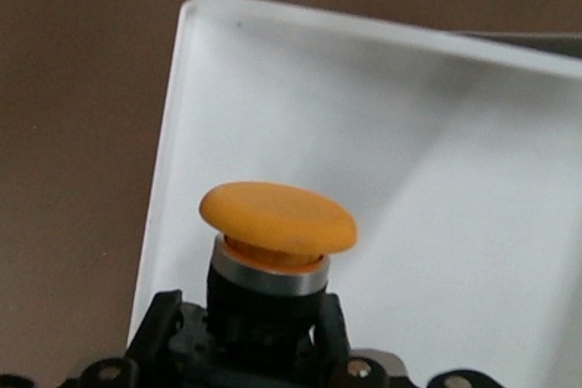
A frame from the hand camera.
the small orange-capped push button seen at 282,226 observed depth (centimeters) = 13
